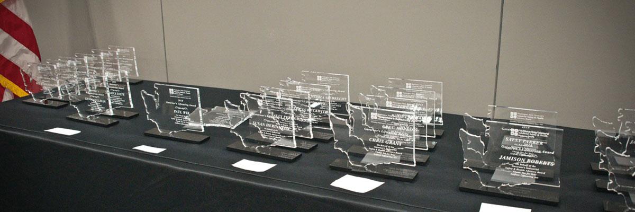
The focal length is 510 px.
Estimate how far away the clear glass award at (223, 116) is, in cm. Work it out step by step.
Endpoints: (203, 112), (250, 116)
True span ~ 23.3 cm
Span in the image = sqrt((250 - 203)**2 + (116 - 112)**2) = 47 px
Depth = focal length * true span / span in the image = 510 * 23.3 / 47 = 252.8 cm
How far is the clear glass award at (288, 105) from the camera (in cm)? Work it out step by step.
Endpoints: (262, 102), (314, 102)
True span ~ 21.8 cm
Span in the image = 314 - 262 = 52 px
Depth = focal length * true span / span in the image = 510 * 21.8 / 52 = 213.8 cm
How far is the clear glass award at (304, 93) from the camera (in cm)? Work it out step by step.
Endpoints: (280, 94), (331, 94)
True span ~ 23.2 cm
Span in the image = 331 - 280 = 51 px
Depth = focal length * true span / span in the image = 510 * 23.2 / 51 = 232.0 cm
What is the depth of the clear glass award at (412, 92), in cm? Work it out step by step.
Endpoints: (388, 82), (443, 82)
True span ~ 25.8 cm
Span in the image = 443 - 388 = 55 px
Depth = focal length * true span / span in the image = 510 * 25.8 / 55 = 239.2 cm
